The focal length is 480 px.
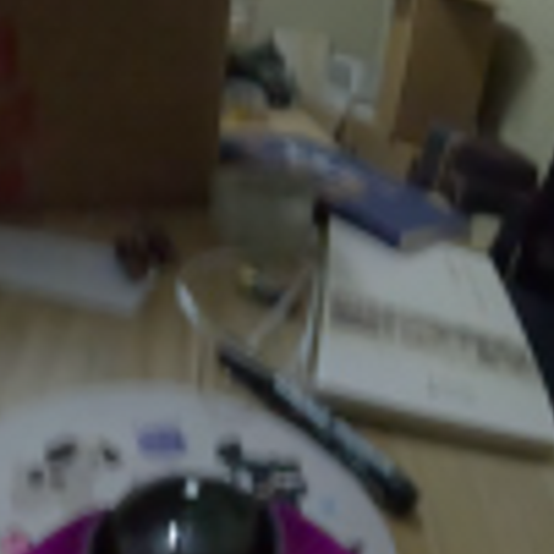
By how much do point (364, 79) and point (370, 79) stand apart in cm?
10.4

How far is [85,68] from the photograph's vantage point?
0.365 metres

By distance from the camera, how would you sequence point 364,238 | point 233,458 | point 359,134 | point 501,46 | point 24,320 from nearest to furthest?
point 233,458 → point 24,320 → point 364,238 → point 501,46 → point 359,134

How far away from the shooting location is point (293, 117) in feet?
3.081

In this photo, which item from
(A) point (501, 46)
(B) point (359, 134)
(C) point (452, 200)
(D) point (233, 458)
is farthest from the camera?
(B) point (359, 134)

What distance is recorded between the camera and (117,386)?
0.257m

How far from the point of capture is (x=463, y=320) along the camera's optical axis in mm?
354

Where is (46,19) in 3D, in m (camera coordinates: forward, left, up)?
(0.329, 0.178, 0.227)

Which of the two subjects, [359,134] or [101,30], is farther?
[359,134]

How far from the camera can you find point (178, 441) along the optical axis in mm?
227

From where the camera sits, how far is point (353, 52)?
3.502 metres

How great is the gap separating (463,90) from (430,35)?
27.6 cm

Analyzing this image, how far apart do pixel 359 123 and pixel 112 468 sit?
2.379 m

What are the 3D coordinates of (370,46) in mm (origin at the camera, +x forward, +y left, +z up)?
(3496, -826, 1848)

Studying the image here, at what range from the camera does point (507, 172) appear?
1564mm

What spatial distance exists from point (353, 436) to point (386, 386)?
47 mm

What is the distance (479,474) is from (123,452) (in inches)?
7.93

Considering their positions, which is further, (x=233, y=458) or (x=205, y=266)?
(x=205, y=266)

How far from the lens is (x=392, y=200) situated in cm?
52.0

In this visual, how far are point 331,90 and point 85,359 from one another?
3.178 metres

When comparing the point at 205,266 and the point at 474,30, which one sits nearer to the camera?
the point at 205,266

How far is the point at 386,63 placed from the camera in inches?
83.84

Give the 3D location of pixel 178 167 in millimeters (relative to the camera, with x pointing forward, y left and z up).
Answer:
(447, 91, 107)
